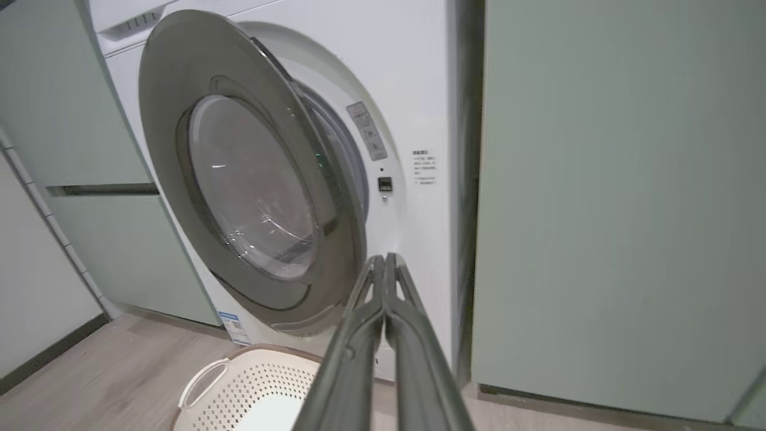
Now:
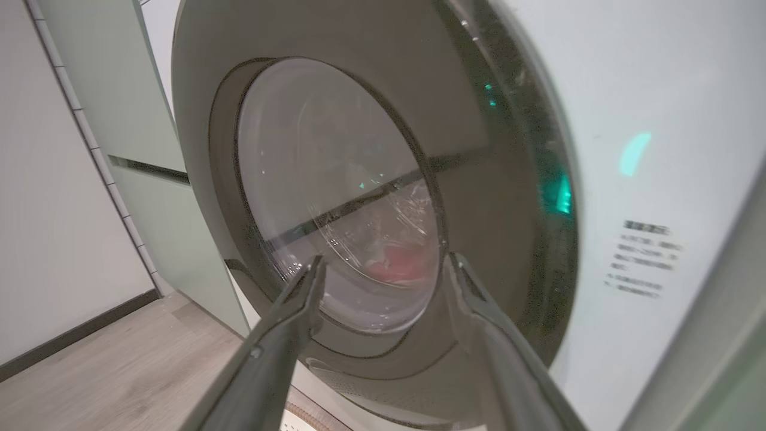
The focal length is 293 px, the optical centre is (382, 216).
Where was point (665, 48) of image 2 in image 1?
[405, 78]
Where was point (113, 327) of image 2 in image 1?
[67, 355]
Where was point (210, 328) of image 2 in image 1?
[171, 332]
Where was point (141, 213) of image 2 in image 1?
[87, 236]
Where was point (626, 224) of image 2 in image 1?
[413, 152]
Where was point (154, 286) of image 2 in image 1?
[102, 310]
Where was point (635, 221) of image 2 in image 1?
[415, 150]
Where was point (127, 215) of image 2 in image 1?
[67, 244]
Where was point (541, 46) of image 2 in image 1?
[363, 80]
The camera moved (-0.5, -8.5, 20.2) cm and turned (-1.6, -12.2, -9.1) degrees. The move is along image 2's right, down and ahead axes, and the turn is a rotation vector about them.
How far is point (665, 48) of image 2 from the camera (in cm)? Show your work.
In image 1: (405, 78)
Lens distortion: too large to triangulate
Estimated depth ≈ 12.8 cm
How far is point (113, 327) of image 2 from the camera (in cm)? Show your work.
In image 1: (67, 355)
Lens distortion: too large to triangulate
Estimated depth ≈ 92.6 cm
